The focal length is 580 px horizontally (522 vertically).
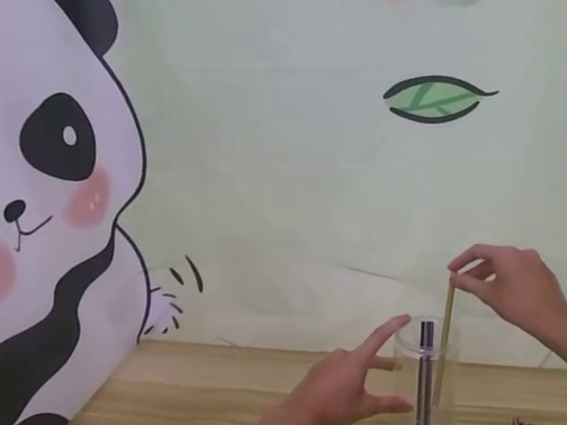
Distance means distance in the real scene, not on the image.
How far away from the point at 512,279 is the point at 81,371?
563 mm

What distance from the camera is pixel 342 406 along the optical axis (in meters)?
0.60

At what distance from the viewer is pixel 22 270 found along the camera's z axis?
2.196 ft

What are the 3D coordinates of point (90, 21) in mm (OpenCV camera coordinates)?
(-229, -258, 732)

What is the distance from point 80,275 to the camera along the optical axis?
0.79 m

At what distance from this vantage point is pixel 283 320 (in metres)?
0.92

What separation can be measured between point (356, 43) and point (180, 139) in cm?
28.1

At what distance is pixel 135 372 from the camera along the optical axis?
2.936ft

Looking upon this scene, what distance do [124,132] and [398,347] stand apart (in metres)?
0.47

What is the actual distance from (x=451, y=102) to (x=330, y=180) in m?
0.20

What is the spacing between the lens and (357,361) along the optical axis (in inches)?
24.85

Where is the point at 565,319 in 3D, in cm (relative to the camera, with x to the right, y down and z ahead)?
(25.1, 10.7, 49.7)

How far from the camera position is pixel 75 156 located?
73.9 cm

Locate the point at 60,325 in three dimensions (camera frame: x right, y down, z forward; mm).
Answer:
(-261, 149, 756)

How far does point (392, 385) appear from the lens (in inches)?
26.67

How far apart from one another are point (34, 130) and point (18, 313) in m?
0.21

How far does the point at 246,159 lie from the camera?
80.7 centimetres

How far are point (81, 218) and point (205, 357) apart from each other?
0.32 m
